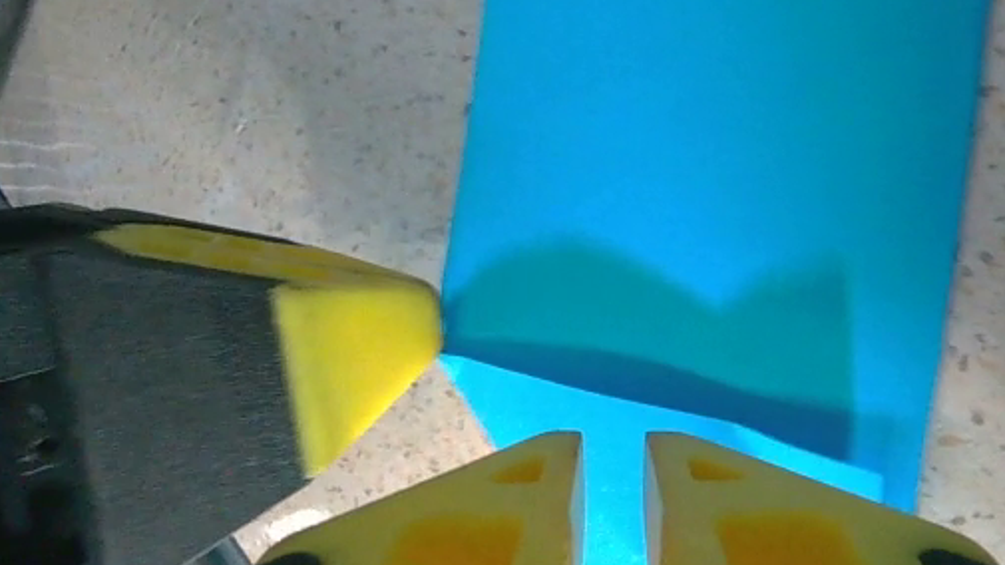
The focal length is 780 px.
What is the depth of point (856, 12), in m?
0.143
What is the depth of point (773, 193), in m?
0.147
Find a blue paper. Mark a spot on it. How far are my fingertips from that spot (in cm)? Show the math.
Where the fingertips would meet: pixel (613, 470), depth ≈ 9.3 cm
Blue paper: pixel (783, 114), depth ≈ 14.6 cm
Forward = object depth - fingertip depth = 14.6 - 9.3 = 5.3 cm
Right of the fingertips ≈ 3.3 cm
Down from the fingertips ≈ -4.7 cm
Total distance = √(forward² + right² + down²) = √(5.3² + 3.3² + (-4.7)²) = 7.8 cm
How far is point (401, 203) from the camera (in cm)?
23.4
